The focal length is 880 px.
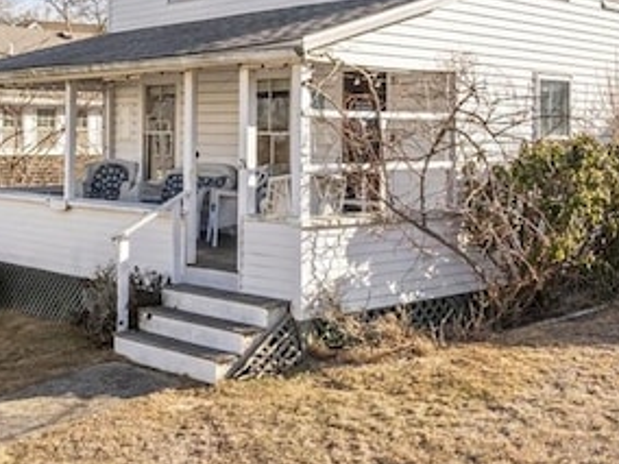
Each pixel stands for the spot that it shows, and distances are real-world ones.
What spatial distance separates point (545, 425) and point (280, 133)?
6690 millimetres

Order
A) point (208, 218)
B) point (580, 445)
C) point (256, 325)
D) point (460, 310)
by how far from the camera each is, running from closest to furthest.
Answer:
point (580, 445) < point (256, 325) < point (460, 310) < point (208, 218)

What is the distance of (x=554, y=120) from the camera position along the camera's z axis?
12.9m

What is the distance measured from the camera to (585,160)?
10.2 metres

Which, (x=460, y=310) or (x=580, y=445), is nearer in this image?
(x=580, y=445)

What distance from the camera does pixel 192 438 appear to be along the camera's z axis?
6.79 m

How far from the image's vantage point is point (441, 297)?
1021 cm

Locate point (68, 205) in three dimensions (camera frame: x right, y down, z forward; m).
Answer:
(-3.21, -0.35, 11.47)

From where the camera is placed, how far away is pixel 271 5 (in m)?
12.3

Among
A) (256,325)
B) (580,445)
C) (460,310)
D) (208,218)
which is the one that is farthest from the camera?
(208,218)

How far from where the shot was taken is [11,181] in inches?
941

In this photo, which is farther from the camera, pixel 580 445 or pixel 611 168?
pixel 611 168

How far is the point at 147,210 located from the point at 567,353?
4843 mm

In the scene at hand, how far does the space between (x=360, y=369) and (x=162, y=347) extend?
1.98 m

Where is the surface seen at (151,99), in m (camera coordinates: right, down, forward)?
(-2.59, -2.18, 14.05)

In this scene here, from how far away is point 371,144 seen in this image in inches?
371

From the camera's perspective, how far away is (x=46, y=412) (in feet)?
25.2

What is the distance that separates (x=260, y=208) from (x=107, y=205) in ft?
6.50

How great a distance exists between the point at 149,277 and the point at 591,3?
25.9 ft

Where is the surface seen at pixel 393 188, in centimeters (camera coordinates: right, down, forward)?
(98, -53, 1049)

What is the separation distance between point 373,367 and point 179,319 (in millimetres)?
2119

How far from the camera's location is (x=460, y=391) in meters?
7.52

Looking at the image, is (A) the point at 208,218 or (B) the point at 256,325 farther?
(A) the point at 208,218
